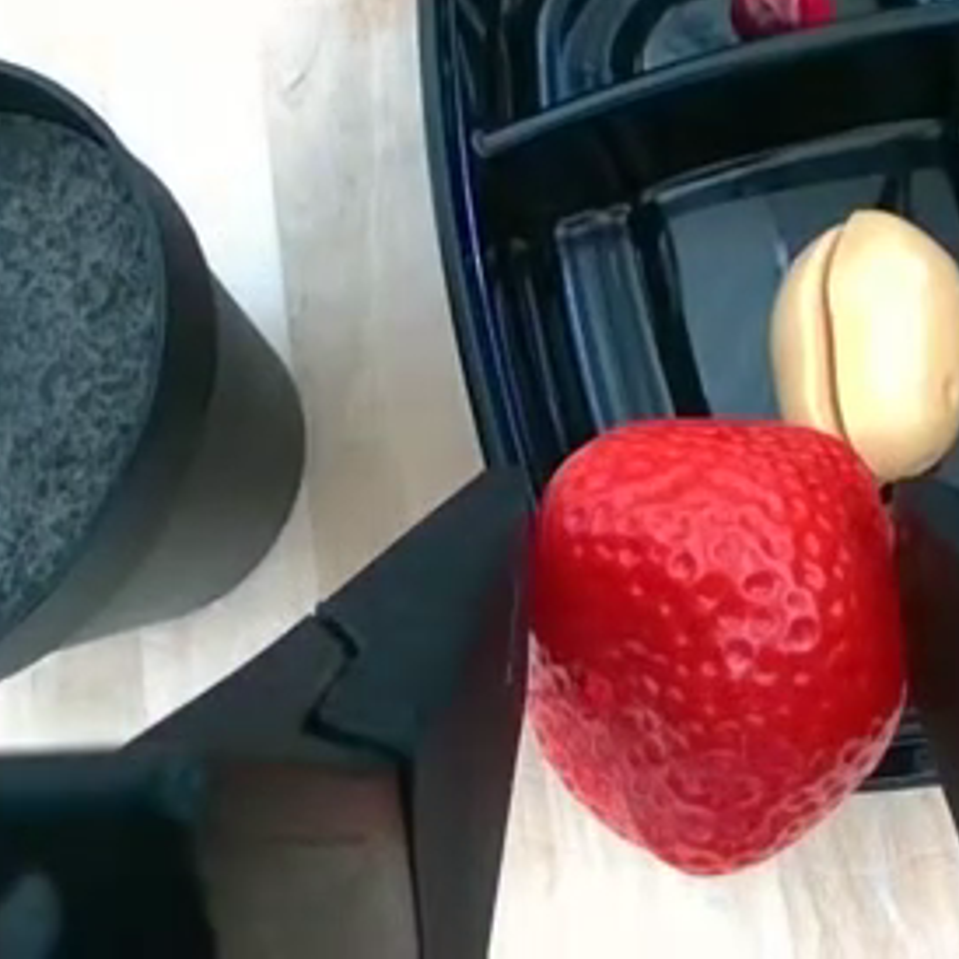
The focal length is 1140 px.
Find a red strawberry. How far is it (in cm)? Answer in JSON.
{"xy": [715, 691], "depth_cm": 8.8}
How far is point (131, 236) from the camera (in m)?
0.207
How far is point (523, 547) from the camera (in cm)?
9.4
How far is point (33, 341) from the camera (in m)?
0.206
